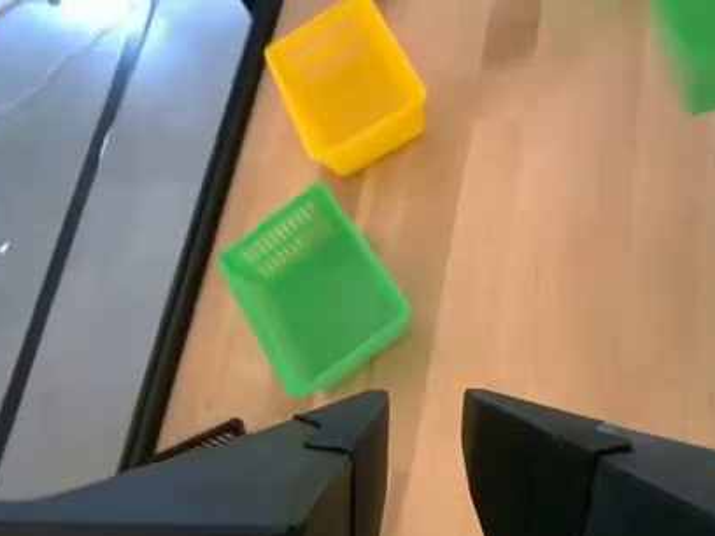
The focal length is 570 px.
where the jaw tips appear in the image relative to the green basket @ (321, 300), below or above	below
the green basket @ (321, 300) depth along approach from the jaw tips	38.0 cm
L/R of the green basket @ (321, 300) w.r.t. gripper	left
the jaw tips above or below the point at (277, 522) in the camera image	above
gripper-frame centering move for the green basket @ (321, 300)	5.8 cm left, 9.9 cm down
